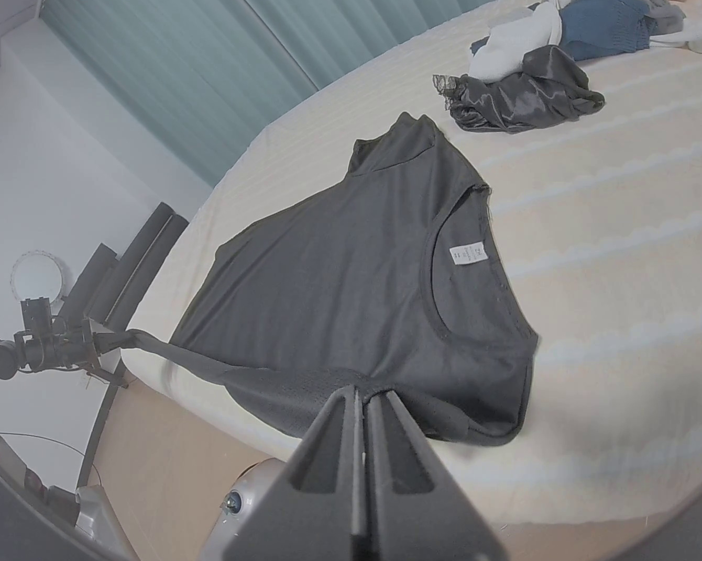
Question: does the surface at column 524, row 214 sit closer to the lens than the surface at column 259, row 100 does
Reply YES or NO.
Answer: YES.

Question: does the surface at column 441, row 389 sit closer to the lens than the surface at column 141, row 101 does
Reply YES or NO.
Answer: YES.

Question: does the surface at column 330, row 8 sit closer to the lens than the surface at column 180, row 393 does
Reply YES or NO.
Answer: NO.

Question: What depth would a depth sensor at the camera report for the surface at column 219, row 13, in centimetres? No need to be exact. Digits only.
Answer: 108

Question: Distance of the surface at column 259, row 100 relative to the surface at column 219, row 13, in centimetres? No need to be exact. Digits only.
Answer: 66

